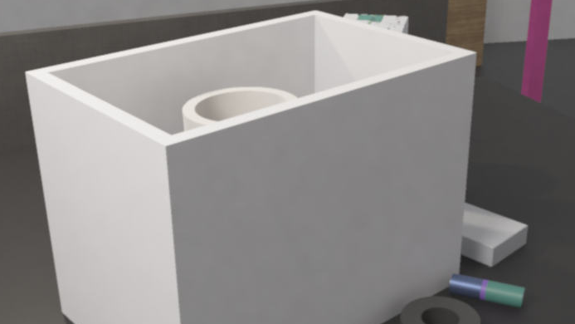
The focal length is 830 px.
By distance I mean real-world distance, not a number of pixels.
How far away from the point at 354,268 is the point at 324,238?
2.03 inches

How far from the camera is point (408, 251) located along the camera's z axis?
70.4 cm

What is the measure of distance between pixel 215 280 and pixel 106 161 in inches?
4.39

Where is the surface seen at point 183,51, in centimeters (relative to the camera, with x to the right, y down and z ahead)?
(-9.0, -9.5, 72.3)

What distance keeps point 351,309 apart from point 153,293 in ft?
0.583

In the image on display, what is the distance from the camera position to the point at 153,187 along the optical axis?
53.5cm

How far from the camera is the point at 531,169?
3.277ft

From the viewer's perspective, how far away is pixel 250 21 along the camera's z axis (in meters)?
1.295

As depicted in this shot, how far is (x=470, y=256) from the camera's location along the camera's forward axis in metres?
0.805

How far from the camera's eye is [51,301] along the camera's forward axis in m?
0.752

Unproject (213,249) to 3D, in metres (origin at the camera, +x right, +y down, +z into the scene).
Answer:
(-0.050, 0.059, 0.558)

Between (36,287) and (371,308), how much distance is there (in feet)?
1.026

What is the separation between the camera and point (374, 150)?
63.5 centimetres

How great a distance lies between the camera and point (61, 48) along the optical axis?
3.938 feet

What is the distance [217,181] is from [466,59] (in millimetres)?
253

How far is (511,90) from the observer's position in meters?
1.266

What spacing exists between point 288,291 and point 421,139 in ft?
0.540

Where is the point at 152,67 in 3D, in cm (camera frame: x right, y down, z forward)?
(-11.4, -8.0, 70.7)
